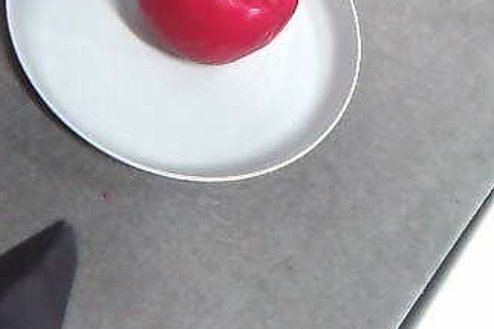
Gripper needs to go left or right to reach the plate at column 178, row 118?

left

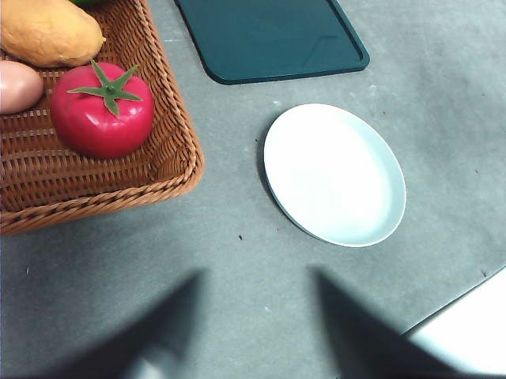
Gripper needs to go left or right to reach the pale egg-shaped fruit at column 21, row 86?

left

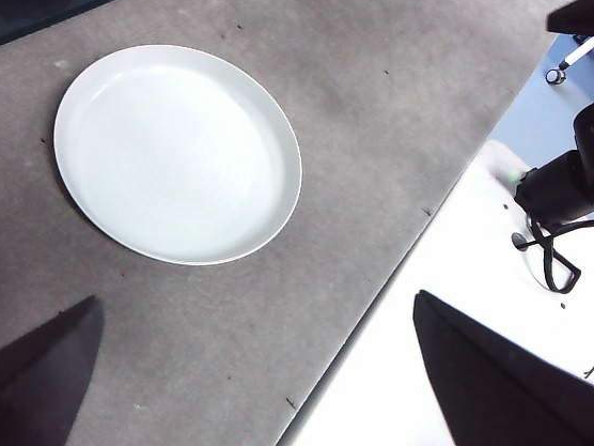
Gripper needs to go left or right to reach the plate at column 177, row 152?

left

